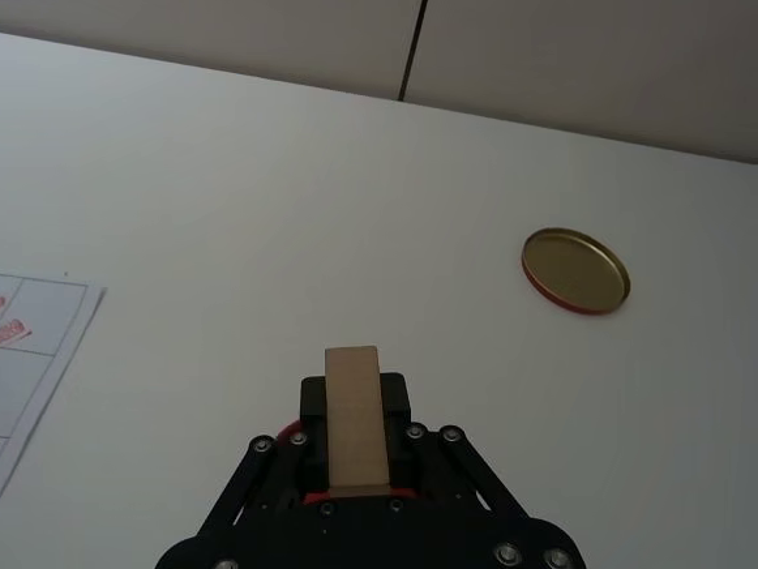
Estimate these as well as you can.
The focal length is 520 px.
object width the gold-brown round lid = 6.3 cm
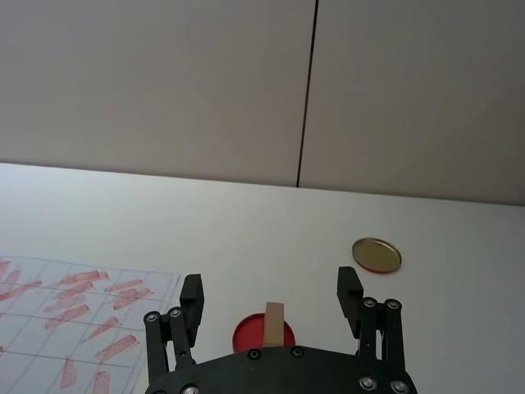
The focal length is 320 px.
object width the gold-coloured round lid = 6.2 cm
